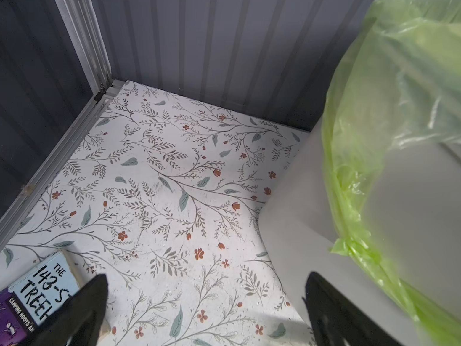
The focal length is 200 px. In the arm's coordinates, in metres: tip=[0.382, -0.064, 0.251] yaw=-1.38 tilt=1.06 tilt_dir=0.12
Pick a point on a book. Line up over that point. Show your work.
Book: at (13, 314)
Where the gripper would land: (185, 304)
Offset right in the picture ≈ -0.209 m
Offset up in the picture ≈ -0.008 m
Picture right, in the arm's axes = (cos(yaw), sin(yaw)) = (cos(-1.38), sin(-1.38)) = (0.190, -0.982)
Picture up, in the arm's axes = (-sin(yaw), cos(yaw)) = (0.982, 0.190)
Move = offset right × picture right + offset up × picture up = -0.209 × (0.190, -0.982) + (-0.008) × (0.982, 0.190) = (-0.048, 0.204) m
Target = tip + move = (0.382, -0.064) + (-0.048, 0.204) = (0.334, 0.140) m
Distance to move = √((-0.048)² + 0.204²) = 0.210 m
Lined up before the move (within 0.02 m)? 0.210 ≥ 0.02, so no
